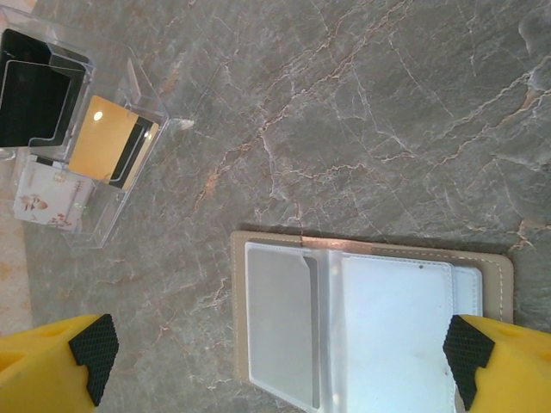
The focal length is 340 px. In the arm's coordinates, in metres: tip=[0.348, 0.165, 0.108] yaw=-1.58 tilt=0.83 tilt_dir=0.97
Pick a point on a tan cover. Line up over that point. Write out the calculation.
Tan cover: at (496, 267)
Where the gripper would land: (400, 275)
Error right in the picture ≈ 0.037 m
Error up in the picture ≈ 0.008 m
Picture right, in the arm's axes = (cos(yaw), sin(yaw)) = (cos(-1.58), sin(-1.58)) = (-0.009, -1.000)
Picture up, in the arm's axes = (-sin(yaw), cos(yaw)) = (1.000, -0.009)
Move = error right × picture right + error up × picture up = 0.037 × (-0.009, -1.000) + 0.008 × (1.000, -0.009) = (0.008, -0.037) m
Target = tip + move = (0.348, 0.165) + (0.008, -0.037) = (0.356, 0.128) m
Length of the move = √(0.008² + (-0.037)²) = 0.038 m
Lined up to begin with (within 0.02 m)? 0.038 ≥ 0.02, so no
